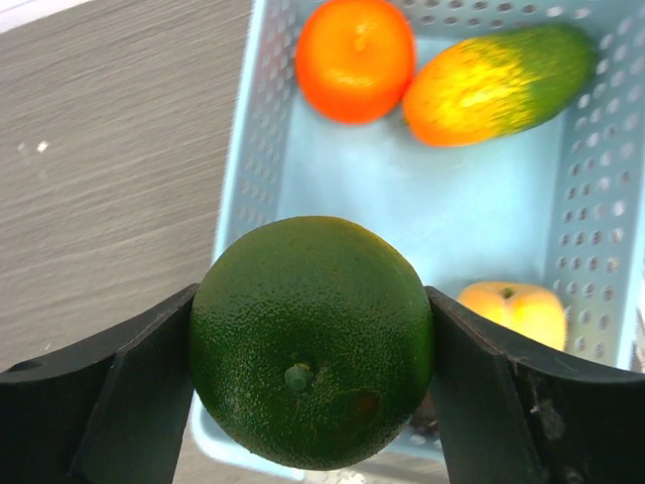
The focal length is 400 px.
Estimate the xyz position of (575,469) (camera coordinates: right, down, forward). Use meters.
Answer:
(0.042, 0.036, 0.063)

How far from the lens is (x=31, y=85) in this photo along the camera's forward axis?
0.32m

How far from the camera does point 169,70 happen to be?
309mm

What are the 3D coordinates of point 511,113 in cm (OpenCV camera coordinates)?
(11.0, -7.5, 22.2)

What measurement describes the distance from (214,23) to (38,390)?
317 mm

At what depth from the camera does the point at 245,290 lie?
4.05 inches

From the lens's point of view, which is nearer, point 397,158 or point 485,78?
point 485,78

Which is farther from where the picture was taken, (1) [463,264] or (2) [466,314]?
(1) [463,264]

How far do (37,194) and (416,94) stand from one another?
11.94 inches

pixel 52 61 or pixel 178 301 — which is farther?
pixel 52 61

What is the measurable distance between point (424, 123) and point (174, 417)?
0.20 meters

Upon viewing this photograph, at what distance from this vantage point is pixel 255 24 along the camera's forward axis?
0.696ft

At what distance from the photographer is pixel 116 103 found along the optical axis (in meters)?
0.31

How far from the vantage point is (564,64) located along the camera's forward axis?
0.22 metres

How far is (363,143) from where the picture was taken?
0.930 ft

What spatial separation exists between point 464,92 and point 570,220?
4.13 inches

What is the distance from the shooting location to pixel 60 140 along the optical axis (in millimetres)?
319

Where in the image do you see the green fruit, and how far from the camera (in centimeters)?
[312, 323], 9.7 centimeters
